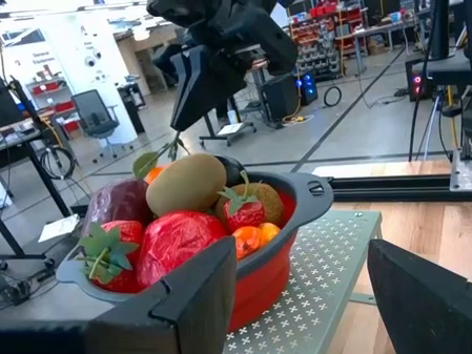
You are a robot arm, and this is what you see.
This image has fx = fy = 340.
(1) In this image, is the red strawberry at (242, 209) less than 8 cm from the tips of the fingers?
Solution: No
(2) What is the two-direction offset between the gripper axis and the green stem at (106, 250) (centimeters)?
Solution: Left: 12.3 cm / down: 6.1 cm
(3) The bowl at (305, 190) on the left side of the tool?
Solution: No
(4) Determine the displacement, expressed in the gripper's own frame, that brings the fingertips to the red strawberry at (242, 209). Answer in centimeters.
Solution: Left: 3.3 cm / down: 4.4 cm / forward: 13.9 cm
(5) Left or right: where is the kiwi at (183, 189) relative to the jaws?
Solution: Left
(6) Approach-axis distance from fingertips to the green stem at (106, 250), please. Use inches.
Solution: Around 4.2 in
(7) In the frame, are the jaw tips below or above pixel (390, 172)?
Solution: Below
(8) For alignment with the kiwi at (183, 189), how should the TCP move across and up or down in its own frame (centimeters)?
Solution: Left: 8.2 cm / down: 3.6 cm
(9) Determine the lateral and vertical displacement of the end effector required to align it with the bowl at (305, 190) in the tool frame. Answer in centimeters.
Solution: Right: 1.8 cm / down: 4.4 cm
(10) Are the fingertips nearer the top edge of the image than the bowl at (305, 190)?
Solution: No
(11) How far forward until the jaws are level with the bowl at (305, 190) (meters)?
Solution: Around 0.180 m
